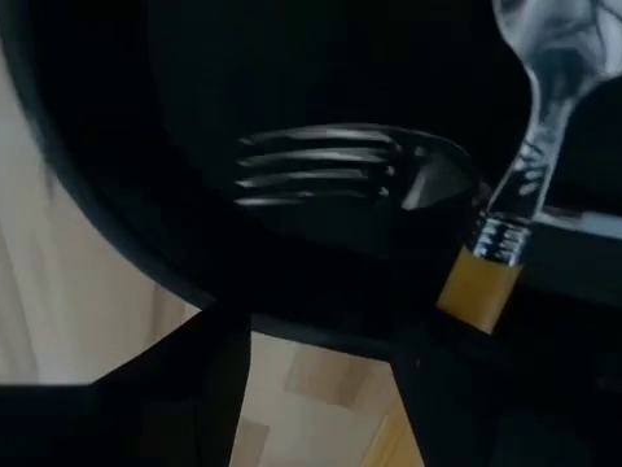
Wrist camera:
Operator: Give me the in-plane correction for aiming the gripper at the smooth yellow-orange handle near (x=480, y=286). (Unit: centimeters) Roughly is fine. Count right and up as positive.
Robot: [3, 1]
Operator: Quick one: depth of the smooth yellow-orange handle near (x=480, y=286), in centimeters? Roughly is fine.
Robot: 10
